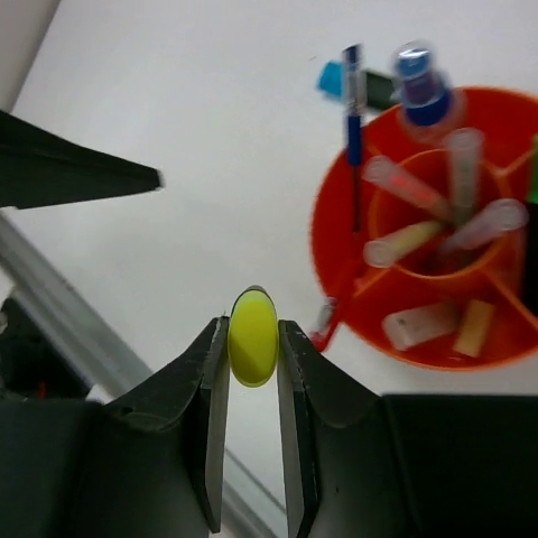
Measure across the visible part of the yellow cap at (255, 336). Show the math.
True size ≈ 1.5 cm
Edge pixels: (228, 336), (278, 336)
Size in the image = 278 - 228 = 50 px
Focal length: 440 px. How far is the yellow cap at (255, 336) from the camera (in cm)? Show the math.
Distance = focal length * true size / size in the image = 440 * 1.5 / 50 = 13.2 cm
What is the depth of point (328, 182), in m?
0.264
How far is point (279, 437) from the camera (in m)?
0.355
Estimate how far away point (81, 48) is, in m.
0.572
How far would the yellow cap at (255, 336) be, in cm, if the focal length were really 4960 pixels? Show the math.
Distance = focal length * true size / size in the image = 4960 * 1.5 / 50 = 148.8 cm
